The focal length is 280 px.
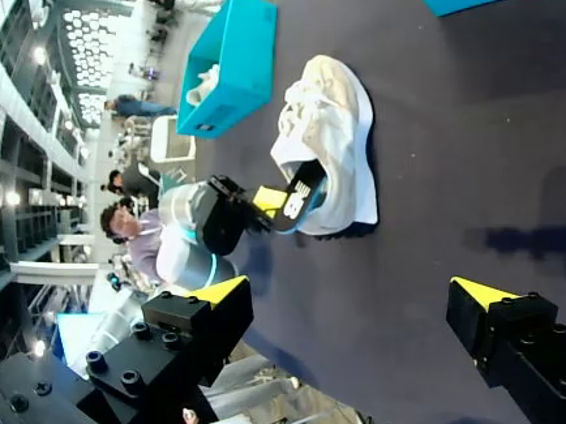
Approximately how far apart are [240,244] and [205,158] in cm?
40.4

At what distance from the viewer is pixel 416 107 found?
308 millimetres

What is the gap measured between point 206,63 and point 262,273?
28.97 inches

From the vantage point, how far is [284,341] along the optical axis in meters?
0.589

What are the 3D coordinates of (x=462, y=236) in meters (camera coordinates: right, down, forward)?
(0.205, 0.034, 0.269)

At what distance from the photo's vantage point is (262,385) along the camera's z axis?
6.221ft

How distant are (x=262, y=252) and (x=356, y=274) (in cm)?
27.8

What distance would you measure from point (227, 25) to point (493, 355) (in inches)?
27.08

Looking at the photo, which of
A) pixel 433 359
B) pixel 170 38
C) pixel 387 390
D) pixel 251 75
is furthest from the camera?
pixel 170 38

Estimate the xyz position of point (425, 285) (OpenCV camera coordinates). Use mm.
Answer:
(178, 99, 310)

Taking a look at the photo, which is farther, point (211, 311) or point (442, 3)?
point (442, 3)

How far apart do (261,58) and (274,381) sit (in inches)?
87.84

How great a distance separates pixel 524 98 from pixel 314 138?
26.0 cm

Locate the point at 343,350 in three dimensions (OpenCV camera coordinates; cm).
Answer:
(9.4, 24.9, 43.7)

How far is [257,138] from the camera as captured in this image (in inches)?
25.38

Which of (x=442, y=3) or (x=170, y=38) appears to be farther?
(x=170, y=38)

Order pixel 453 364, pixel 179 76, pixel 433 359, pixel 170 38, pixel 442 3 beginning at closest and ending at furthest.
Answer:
pixel 442 3 < pixel 453 364 < pixel 433 359 < pixel 179 76 < pixel 170 38

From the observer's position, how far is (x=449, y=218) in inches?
11.11

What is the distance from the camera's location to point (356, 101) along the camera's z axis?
35.8 cm

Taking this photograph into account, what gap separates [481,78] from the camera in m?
0.229

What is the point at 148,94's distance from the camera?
578.3cm

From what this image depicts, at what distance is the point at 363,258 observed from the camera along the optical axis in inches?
15.53

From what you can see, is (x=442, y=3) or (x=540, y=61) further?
(x=442, y=3)
